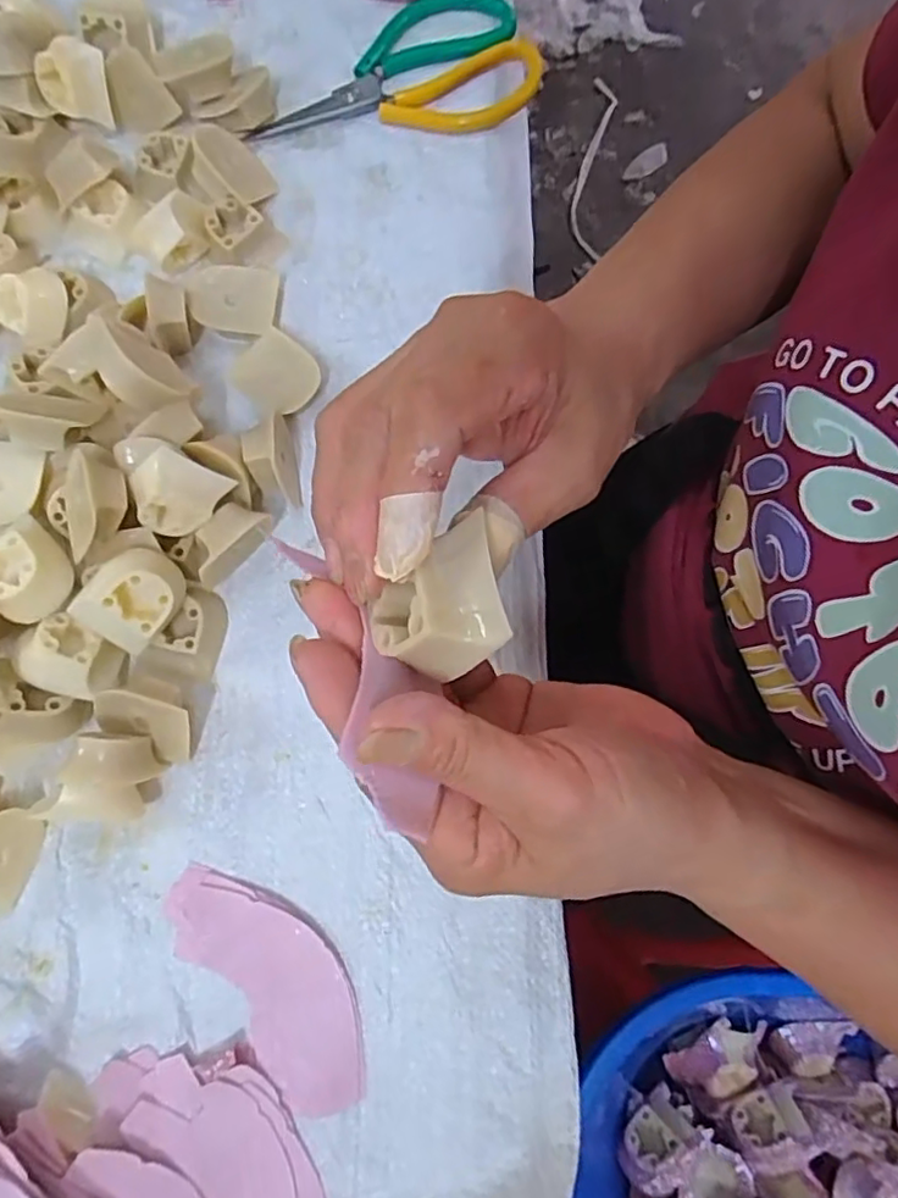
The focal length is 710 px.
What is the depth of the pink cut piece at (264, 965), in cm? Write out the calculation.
Edges: (193, 864), (361, 1096)
Real size ≈ 13.9 cm
Size in pixels = √((361 - 193)² + (1096 - 864)²) = 286 px
Depth = focal length · real size / size in pixels = 710 · 13.9 / 286 = 34.5 cm
